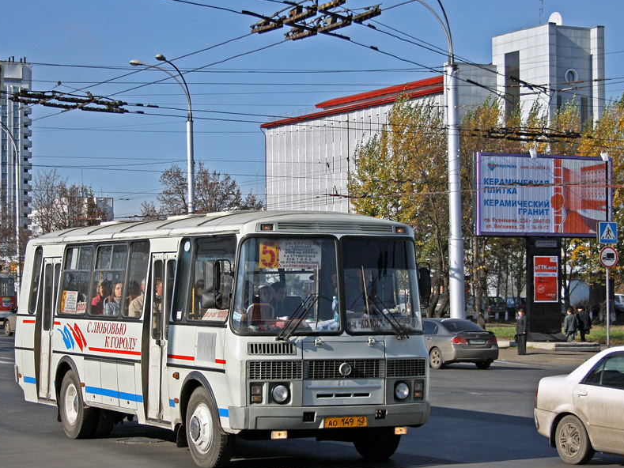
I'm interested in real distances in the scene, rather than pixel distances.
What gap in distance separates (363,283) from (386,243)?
24.0 inches

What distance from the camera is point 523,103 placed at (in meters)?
72.8

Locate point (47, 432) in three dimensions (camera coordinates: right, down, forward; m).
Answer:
(-3.80, 2.87, 13.79)

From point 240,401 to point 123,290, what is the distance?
3202mm

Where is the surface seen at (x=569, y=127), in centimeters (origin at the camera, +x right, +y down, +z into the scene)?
(1355, -560, 5111)

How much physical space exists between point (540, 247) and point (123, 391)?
2884 centimetres

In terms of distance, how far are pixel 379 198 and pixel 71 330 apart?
40537mm

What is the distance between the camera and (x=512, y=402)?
1781cm

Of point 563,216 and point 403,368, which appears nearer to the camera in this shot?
point 403,368

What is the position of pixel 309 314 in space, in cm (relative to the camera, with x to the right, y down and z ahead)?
(-3, 84, 1005)

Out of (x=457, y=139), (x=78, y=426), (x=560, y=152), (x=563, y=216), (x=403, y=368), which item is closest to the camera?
(x=403, y=368)

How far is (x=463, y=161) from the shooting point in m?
52.2

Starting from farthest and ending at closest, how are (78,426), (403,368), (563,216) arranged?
(563,216), (78,426), (403,368)

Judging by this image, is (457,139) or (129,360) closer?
(129,360)

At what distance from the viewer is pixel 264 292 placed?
393 inches

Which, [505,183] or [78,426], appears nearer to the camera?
[78,426]

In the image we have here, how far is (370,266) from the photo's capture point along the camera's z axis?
1053cm

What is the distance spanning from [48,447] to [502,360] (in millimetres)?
21647

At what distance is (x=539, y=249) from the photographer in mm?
38359

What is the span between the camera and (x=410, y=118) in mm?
53054

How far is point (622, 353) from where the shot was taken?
1022 cm

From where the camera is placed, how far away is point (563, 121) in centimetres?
5207

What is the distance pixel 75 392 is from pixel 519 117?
150ft
